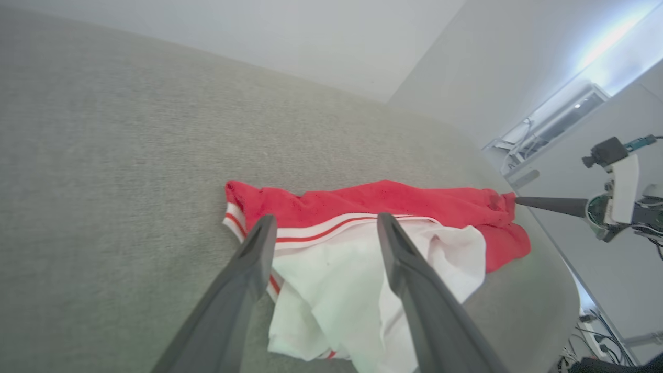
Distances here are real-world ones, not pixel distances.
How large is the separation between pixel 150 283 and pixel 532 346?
39.7cm

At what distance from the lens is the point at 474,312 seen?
25.9cm

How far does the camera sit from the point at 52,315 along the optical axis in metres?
0.110

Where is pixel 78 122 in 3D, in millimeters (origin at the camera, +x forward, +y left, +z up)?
(169, 173, 44)

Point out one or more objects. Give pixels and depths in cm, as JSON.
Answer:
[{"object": "sleeve", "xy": [332, 291], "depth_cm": 14.9}]

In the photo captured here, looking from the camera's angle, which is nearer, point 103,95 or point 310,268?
point 310,268

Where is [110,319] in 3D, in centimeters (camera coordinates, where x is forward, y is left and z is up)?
(12.0, 11.1, -6.7)

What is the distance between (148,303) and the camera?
131mm

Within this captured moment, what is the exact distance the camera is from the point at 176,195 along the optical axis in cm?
17.2

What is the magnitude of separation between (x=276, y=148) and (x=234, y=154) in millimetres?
43

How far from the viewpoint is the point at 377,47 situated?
612 millimetres

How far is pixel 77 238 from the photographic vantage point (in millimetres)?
132

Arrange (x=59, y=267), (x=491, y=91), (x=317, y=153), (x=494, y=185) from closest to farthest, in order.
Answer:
(x=59, y=267)
(x=317, y=153)
(x=494, y=185)
(x=491, y=91)

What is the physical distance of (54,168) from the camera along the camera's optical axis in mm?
145

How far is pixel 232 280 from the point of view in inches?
2.78

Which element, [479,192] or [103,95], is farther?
[479,192]

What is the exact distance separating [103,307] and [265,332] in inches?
3.36

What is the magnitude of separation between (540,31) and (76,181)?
3.704ft
